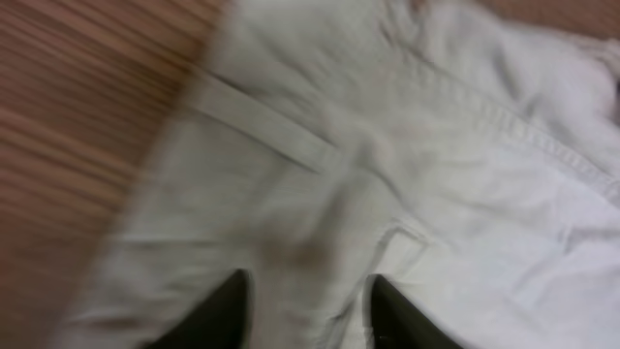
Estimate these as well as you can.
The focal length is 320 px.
Does point 227,330 appear closer to the camera than point 48,287 in this picture?
Answer: yes
nearer the camera? point 557,286 or point 339,231
Answer: point 339,231
Please tell me the depth of point 437,219 as seen from the camera. Report lengths in millimeters.
Answer: 163 mm
Estimate the camera's range to point 194,160. Report lengths in millimeters.
Answer: 140 mm
